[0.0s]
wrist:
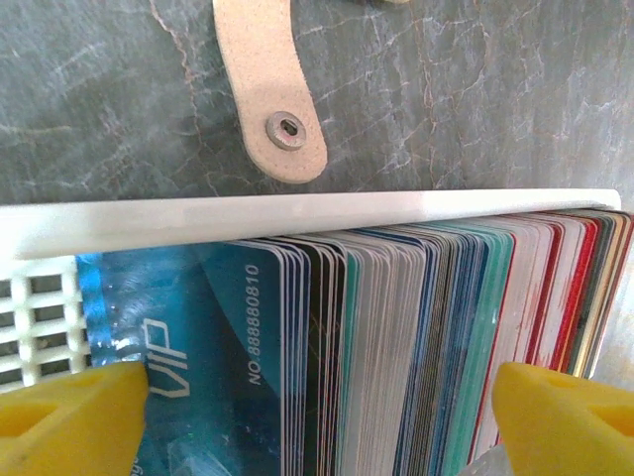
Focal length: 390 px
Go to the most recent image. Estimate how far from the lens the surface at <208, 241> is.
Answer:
2.8 inches
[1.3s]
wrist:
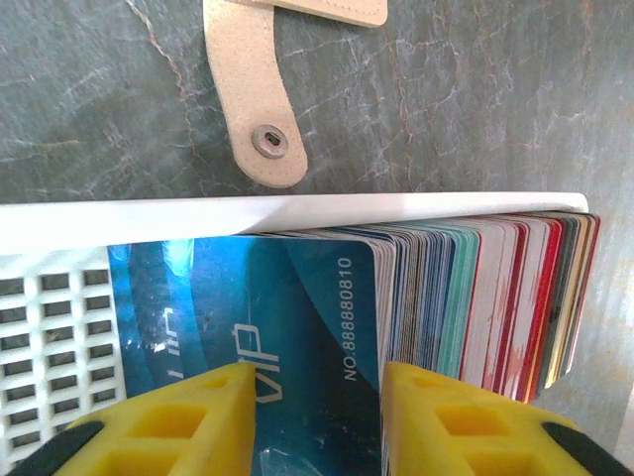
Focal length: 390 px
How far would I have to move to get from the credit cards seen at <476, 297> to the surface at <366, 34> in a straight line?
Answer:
4.0 inches
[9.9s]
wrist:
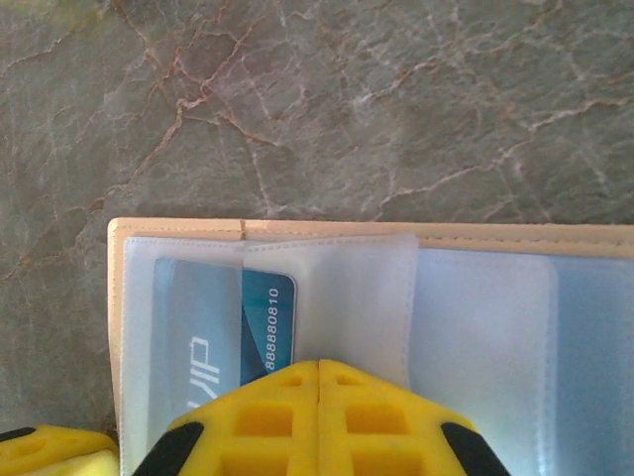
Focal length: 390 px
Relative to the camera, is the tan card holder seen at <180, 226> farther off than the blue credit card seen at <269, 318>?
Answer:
yes
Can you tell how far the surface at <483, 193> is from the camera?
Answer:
3.2 inches
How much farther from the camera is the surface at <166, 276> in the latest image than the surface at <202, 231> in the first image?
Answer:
2.2 inches
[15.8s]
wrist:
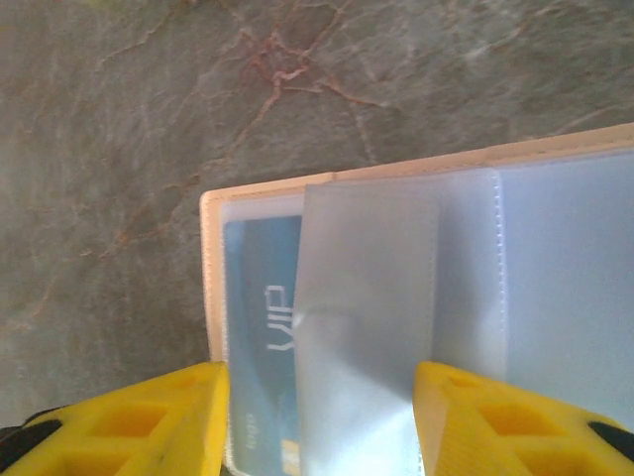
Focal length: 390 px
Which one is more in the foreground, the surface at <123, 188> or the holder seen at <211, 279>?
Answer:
the holder seen at <211, 279>
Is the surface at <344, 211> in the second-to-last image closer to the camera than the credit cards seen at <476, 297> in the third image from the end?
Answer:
yes
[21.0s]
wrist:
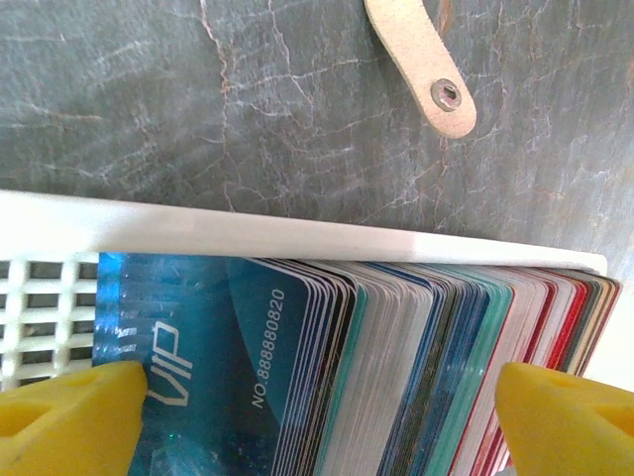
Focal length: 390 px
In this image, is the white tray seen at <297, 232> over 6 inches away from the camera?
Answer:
no
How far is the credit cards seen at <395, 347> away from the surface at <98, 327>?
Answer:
2.6 inches
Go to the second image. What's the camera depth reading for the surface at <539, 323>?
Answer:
6.4 inches
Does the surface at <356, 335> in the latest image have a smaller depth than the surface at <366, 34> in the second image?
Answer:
yes
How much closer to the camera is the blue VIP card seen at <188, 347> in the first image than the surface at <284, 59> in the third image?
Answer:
1.0 inches
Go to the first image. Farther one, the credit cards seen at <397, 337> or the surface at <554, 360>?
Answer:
the surface at <554, 360>
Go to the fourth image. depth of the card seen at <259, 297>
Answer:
5.0 inches
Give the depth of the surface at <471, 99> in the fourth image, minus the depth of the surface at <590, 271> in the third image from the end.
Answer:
1.0 inches
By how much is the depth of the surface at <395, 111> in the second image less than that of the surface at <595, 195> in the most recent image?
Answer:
3.8 inches
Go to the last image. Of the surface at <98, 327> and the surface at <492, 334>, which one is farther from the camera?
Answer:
the surface at <492, 334>
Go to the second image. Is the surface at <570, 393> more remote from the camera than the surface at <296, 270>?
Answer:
yes
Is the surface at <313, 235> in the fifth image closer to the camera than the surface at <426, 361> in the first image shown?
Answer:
yes
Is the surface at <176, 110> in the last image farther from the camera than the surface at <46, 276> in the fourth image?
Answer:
no
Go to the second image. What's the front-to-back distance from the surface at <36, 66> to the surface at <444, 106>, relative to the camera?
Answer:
3.3 inches
